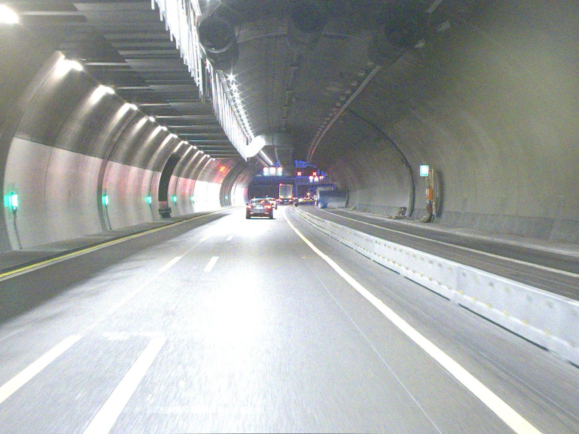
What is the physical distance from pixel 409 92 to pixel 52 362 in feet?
170

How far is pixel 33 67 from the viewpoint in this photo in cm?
2870

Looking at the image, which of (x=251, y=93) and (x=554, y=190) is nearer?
(x=554, y=190)

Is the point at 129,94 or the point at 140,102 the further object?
the point at 140,102

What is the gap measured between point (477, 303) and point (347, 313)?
1743 millimetres

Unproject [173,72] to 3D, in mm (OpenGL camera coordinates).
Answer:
(-3392, 4224, -36310)

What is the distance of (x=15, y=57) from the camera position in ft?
87.9

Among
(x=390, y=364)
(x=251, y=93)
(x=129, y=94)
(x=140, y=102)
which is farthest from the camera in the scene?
(x=251, y=93)

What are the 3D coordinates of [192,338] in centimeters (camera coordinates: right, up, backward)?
(-104, -130, -1332)

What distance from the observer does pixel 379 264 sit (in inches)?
1099

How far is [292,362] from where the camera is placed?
1160 cm

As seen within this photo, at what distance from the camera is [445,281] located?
1979cm

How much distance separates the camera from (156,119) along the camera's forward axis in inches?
2183

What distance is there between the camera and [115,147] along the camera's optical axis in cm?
4957

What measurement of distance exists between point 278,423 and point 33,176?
27.3 meters

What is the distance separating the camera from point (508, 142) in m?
51.1

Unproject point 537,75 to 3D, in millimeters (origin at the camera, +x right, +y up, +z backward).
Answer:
(7805, 4421, -39086)

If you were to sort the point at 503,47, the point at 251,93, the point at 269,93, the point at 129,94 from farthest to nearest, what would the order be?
1. the point at 269,93
2. the point at 251,93
3. the point at 129,94
4. the point at 503,47

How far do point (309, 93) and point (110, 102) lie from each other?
128 ft

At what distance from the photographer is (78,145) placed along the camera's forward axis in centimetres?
4089

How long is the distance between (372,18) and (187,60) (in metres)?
13.3

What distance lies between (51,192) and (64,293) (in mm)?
18769

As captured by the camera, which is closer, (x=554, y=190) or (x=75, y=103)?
(x=75, y=103)
